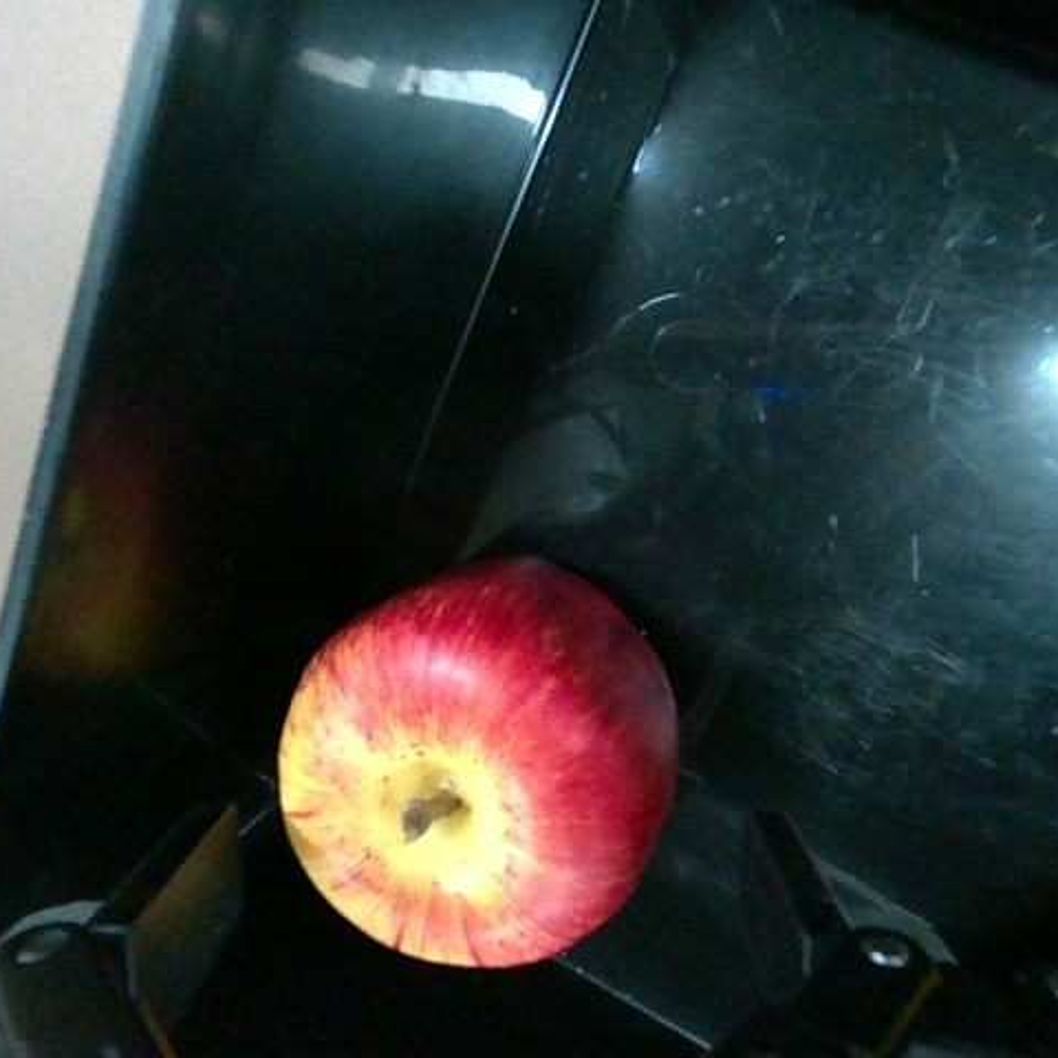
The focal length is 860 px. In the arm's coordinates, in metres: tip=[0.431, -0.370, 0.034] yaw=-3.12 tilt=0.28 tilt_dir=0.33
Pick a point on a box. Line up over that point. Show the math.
Box: at (889, 441)
Spot straight below the gripper: (491, 861)
Gap right in the image ≈ 0.072 m
Gap up in the image ≈ 0.078 m
Image right, in the arm's axes = (cos(yaw), sin(yaw)) = (cos(-3.12), sin(-3.12)) = (-1.000, -0.022)
Image up, in the arm's axes = (-sin(yaw), cos(yaw)) = (0.022, -1.000)
Move = gap right × image right + gap up × image up = 0.072 × (-1.000, -0.022) + 0.078 × (0.022, -1.000) = (-0.070, -0.080) m
Target = tip + move = (0.431, -0.370) + (-0.070, -0.080) = (0.361, -0.450) m
Length of the move = √((-0.070)² + (-0.080)²) = 0.106 m
Already lined up (within 0.02 m)? 0.106 ≥ 0.02, so no
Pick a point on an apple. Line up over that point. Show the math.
Apple: at (479, 761)
Spot straight below the gripper: (491, 861)
Gap right in the image ≈ 0.008 m
Gap up in the image ≈ 0.033 m
Image right, in the arm's axes = (cos(yaw), sin(yaw)) = (cos(-3.12), sin(-3.12)) = (-1.000, -0.022)
Image up, in the arm's axes = (-sin(yaw), cos(yaw)) = (0.022, -1.000)
Move = gap right × image right + gap up × image up = 0.008 × (-1.000, -0.022) + 0.033 × (0.022, -1.000) = (-0.007, -0.033) m
Target = tip + move = (0.431, -0.370) + (-0.007, -0.033) = (0.424, -0.403) m
Length of the move = √((-0.007)² + (-0.033)²) = 0.034 m
Already lined up (within 0.02 m)? 0.034 ≥ 0.02, so no
